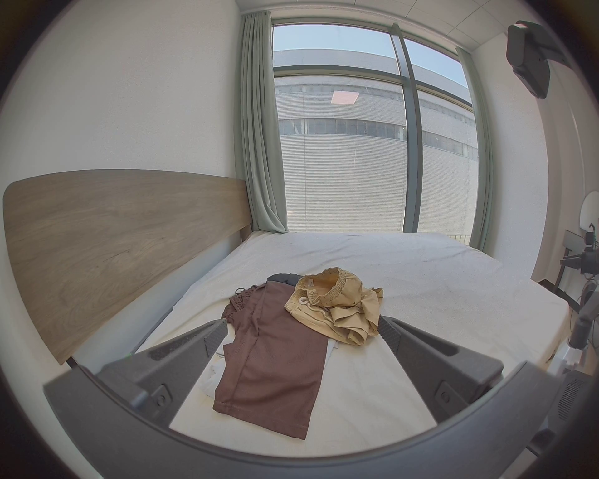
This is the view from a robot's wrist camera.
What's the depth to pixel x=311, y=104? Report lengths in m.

1.25 meters

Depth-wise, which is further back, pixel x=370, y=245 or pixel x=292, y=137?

Pixel x=292, y=137

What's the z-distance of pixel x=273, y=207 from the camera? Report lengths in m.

1.37 meters

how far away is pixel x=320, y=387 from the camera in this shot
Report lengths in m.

0.26 meters

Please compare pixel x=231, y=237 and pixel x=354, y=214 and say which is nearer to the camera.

Pixel x=231, y=237

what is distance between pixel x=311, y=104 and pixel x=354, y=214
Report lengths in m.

1.16 meters

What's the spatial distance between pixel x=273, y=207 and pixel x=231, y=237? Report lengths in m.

0.44 meters

